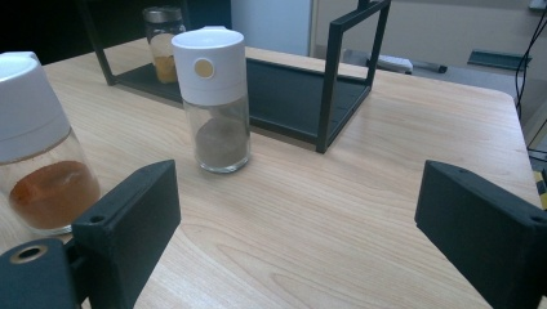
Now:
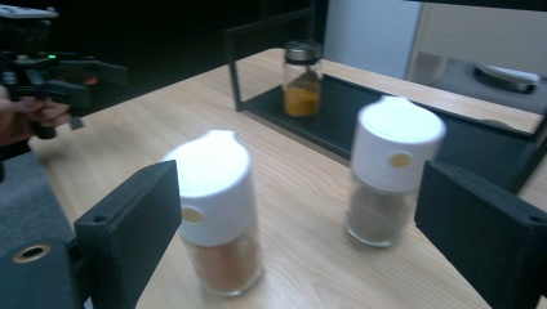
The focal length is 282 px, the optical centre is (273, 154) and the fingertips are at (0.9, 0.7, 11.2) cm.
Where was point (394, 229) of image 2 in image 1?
[233, 151]
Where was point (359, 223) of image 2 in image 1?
[203, 152]
